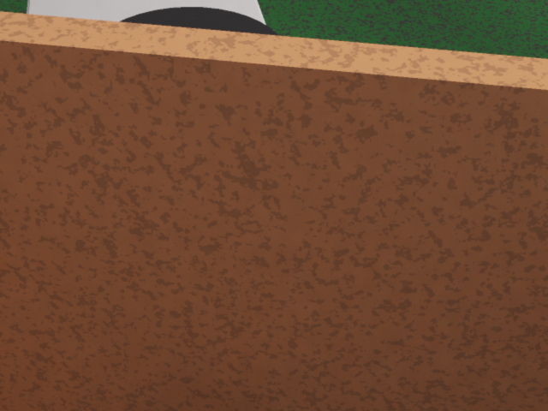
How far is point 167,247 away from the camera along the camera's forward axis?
0.18 m

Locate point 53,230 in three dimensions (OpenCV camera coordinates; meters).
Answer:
(-0.050, 0.006, 0.182)

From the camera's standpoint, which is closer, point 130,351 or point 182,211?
point 182,211

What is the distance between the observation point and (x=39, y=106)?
0.523 ft

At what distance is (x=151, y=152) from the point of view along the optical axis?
6.43 inches

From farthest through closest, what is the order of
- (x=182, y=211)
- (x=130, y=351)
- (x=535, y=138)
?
(x=130, y=351) > (x=182, y=211) > (x=535, y=138)

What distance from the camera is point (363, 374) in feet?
0.66

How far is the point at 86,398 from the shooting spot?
0.22 metres

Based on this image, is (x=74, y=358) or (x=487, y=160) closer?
(x=487, y=160)

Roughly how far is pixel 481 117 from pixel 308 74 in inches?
1.28

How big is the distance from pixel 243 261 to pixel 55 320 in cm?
5.6

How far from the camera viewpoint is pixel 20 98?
0.16 m

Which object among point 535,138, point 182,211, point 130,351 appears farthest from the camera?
point 130,351

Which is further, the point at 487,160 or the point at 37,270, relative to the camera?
the point at 37,270

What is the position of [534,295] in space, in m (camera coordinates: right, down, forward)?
(0.057, 0.020, 0.175)

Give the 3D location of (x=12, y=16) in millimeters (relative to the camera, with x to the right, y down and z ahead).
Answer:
(-51, -37, 158)

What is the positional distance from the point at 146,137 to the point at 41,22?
0.098 ft

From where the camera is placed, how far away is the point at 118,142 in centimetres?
16.3

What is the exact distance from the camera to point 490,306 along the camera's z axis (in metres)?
0.18

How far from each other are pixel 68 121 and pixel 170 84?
0.02 m

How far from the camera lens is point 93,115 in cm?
15.9

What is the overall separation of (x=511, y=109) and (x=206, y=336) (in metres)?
0.10

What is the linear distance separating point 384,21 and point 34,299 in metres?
2.38
